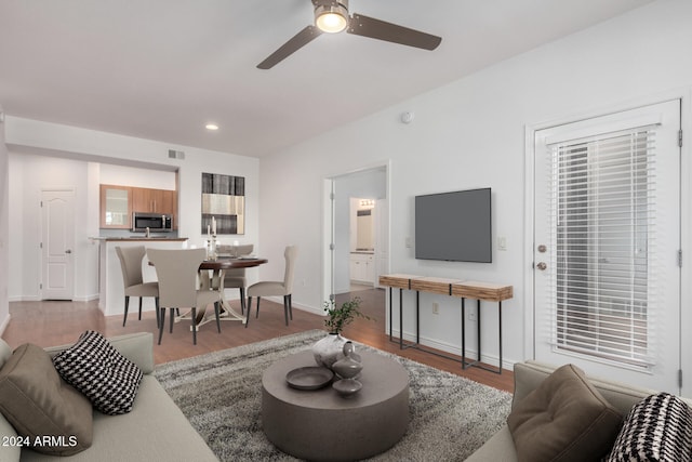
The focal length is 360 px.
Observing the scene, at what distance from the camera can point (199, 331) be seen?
4414 millimetres

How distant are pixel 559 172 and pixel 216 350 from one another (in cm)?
360

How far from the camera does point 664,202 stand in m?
2.46

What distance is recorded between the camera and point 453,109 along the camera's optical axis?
3.73m

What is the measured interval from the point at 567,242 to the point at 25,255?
8.60 meters

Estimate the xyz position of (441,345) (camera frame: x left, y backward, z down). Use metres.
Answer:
(-1.01, -3.81, 1.21)

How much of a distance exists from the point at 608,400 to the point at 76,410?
1.93 metres

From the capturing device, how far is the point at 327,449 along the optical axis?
1.82m

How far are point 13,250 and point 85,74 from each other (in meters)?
5.07

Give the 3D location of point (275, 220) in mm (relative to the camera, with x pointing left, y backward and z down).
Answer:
(1308, -6688, -200)

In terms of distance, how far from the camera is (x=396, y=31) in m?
2.22

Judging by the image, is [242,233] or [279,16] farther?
[242,233]

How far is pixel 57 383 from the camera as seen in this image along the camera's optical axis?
4.58 feet

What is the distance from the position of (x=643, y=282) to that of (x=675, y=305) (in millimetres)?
213

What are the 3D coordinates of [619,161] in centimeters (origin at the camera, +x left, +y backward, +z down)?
(-202, -268, -51)

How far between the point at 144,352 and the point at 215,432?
2.08 feet

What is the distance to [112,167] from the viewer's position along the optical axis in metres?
7.34

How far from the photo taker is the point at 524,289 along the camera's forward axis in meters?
3.18

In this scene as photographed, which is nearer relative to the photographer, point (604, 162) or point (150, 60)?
point (604, 162)

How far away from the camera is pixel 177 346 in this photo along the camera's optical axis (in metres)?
3.83

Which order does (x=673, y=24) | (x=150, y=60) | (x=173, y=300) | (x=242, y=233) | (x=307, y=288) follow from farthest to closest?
(x=242, y=233)
(x=307, y=288)
(x=173, y=300)
(x=150, y=60)
(x=673, y=24)

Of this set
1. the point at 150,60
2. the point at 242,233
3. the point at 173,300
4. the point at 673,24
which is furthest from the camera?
the point at 242,233
